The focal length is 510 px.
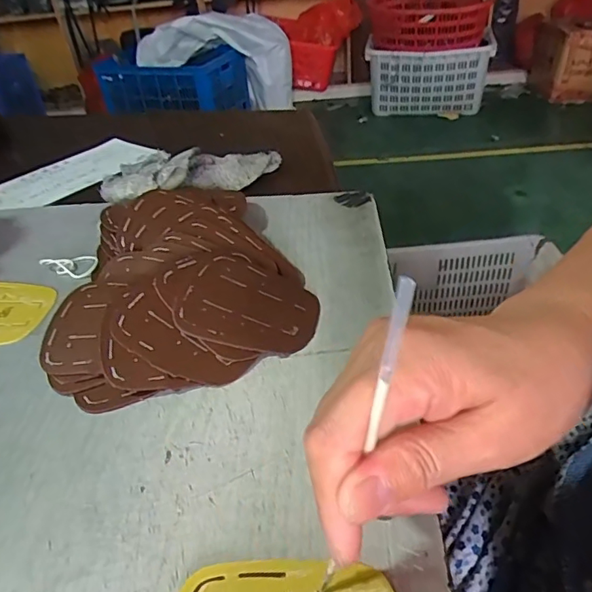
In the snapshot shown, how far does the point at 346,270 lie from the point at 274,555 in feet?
0.670

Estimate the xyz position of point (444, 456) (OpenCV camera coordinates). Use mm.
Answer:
(51, 55, 174)

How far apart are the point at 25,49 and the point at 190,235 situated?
2.495m

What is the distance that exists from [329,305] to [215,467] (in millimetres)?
130

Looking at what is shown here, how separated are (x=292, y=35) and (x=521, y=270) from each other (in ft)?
6.075

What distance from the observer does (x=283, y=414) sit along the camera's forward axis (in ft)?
0.883

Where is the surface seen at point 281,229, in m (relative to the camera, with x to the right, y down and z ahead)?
(-0.012, -0.054, 0.417)

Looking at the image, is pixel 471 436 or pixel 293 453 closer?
pixel 471 436

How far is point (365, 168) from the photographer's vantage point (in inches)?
87.58

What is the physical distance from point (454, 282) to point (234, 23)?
1711mm

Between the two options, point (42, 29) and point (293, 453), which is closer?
point (293, 453)

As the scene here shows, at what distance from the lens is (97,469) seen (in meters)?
0.249

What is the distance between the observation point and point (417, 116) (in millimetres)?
2706

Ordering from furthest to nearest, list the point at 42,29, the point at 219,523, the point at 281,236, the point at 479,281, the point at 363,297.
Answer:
the point at 42,29
the point at 479,281
the point at 281,236
the point at 363,297
the point at 219,523

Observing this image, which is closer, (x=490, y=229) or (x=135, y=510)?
(x=135, y=510)

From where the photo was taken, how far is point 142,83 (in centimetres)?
226.4

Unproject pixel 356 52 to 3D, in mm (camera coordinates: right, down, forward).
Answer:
(317, -1275, 2680)

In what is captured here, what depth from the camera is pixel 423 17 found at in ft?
7.938

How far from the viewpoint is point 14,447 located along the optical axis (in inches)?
10.25

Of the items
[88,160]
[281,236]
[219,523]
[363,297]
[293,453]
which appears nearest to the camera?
[219,523]

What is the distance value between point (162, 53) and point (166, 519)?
229.3 centimetres

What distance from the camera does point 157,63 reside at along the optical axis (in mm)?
2165

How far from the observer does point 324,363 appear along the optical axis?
295 millimetres
